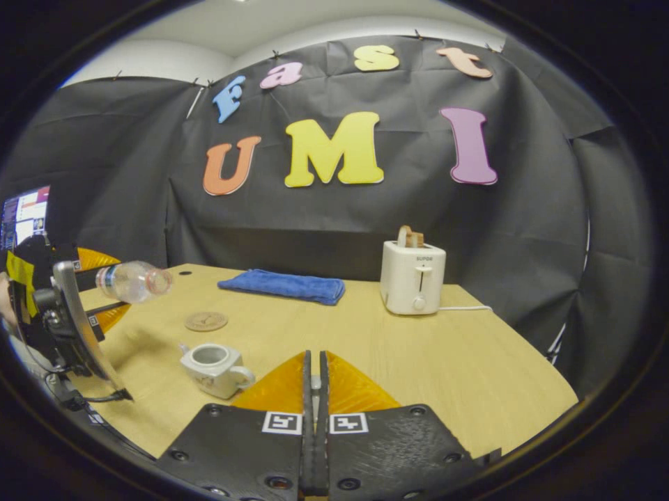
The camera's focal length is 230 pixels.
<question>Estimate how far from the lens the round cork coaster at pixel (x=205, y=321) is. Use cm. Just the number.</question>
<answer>38</answer>
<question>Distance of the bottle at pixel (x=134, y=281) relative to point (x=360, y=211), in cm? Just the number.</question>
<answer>63</answer>
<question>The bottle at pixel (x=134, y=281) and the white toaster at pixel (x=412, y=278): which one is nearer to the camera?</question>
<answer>bottle</answer>
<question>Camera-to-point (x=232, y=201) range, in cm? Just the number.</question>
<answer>85</answer>
